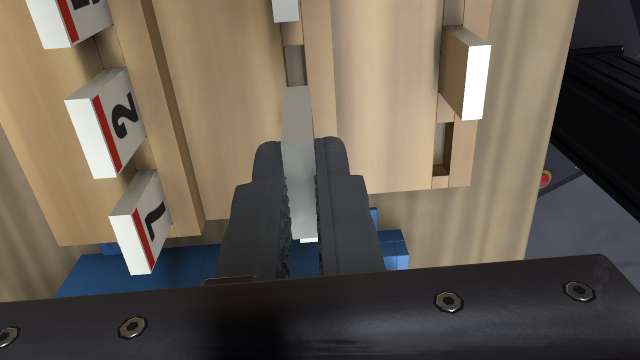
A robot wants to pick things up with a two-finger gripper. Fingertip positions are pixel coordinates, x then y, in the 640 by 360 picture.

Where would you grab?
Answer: [[86, 167], [203, 247]]

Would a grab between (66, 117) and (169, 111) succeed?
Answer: Yes

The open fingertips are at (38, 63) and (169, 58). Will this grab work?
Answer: No

